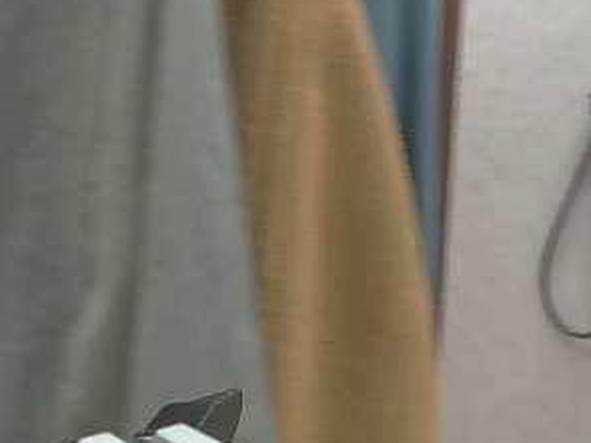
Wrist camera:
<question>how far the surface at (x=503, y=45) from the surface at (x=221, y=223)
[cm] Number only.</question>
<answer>151.0</answer>
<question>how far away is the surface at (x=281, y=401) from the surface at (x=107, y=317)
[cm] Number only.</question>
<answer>9.7</answer>
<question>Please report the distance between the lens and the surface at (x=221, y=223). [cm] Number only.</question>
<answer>32.2</answer>
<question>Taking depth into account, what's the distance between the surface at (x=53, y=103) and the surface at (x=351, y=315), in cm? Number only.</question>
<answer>17.9</answer>
